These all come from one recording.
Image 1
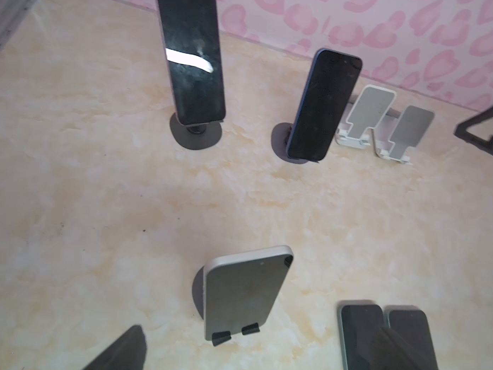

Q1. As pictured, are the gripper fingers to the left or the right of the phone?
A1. left

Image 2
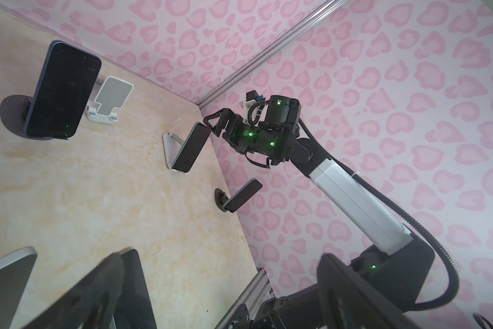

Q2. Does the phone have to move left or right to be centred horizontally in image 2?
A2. right

